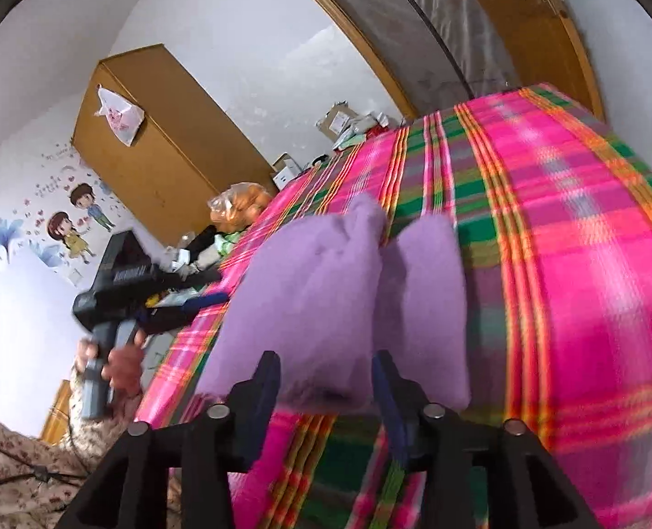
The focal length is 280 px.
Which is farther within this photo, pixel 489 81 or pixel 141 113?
pixel 489 81

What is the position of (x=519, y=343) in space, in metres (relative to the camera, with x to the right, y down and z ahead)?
(0.116, 0.045, 0.133)

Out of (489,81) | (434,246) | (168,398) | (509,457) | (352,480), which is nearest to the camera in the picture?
(509,457)

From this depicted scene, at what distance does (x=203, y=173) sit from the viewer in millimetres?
1387

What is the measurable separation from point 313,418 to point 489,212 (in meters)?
0.234

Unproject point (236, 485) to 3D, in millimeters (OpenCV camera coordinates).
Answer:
(-75, 182, 170)

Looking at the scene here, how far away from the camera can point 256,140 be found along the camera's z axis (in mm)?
1775

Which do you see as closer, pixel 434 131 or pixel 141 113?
pixel 434 131

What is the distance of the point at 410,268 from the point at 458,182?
16.6 cm

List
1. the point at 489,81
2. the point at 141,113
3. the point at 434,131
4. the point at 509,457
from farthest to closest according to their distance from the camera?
the point at 489,81 → the point at 141,113 → the point at 434,131 → the point at 509,457

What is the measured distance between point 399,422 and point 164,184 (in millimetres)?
1785

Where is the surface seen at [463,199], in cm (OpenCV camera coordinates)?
(14.3, -7.1, 26.4)

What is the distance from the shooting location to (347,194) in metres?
0.462

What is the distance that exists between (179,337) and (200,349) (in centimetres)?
14.9

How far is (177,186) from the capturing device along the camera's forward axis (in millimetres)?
1441

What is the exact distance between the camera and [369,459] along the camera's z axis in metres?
0.139

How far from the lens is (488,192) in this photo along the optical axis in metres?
0.246

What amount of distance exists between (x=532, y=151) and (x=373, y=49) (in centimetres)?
144.2

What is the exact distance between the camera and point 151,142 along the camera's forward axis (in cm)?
124.8

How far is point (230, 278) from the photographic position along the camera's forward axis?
52.9 centimetres

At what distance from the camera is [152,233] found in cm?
181.3

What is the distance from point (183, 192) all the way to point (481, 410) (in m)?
1.714
